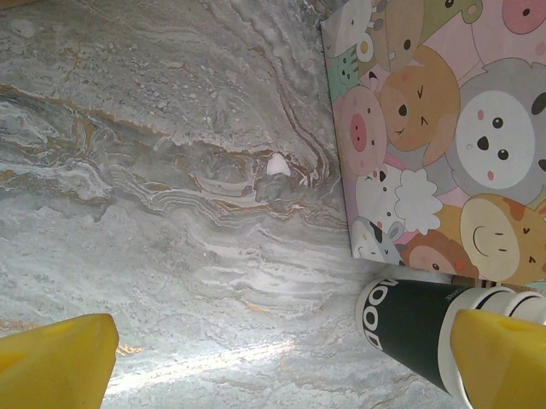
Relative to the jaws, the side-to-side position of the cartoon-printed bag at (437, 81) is 89 mm right.
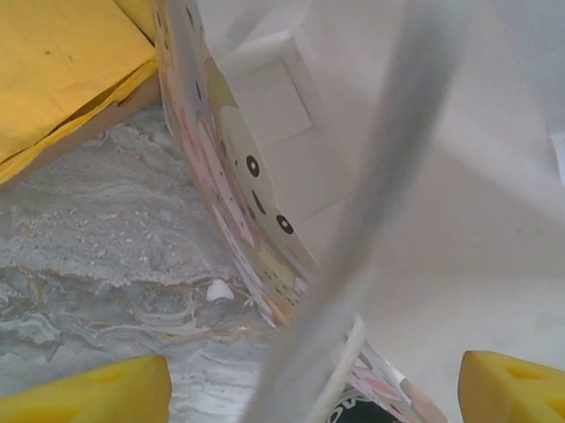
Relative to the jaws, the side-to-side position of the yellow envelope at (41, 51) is 178 mm left.
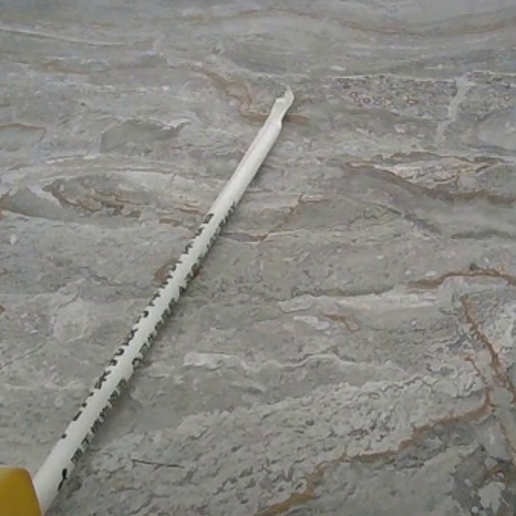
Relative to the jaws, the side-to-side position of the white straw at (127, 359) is 60 mm left.
